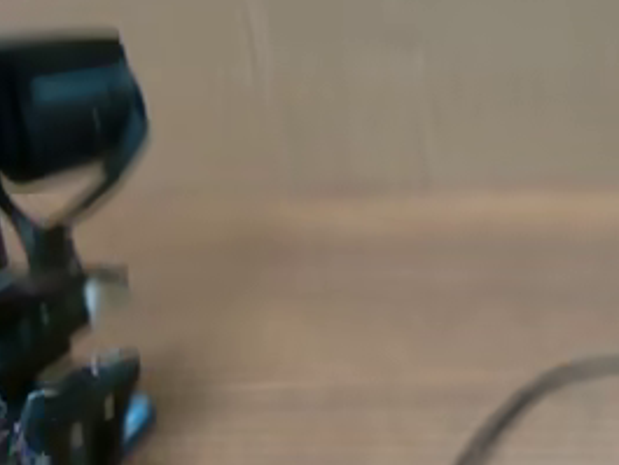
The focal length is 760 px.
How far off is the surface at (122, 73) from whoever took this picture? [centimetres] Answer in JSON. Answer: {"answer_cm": 36.5}
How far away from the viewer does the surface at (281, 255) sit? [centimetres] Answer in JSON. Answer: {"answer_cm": 59.6}
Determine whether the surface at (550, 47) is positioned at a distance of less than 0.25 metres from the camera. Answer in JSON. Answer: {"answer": false}
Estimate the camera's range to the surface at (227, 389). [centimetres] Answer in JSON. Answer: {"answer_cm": 45.9}
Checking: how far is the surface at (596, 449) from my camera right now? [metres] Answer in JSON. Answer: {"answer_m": 0.355}
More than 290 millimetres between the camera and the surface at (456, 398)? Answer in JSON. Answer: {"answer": true}
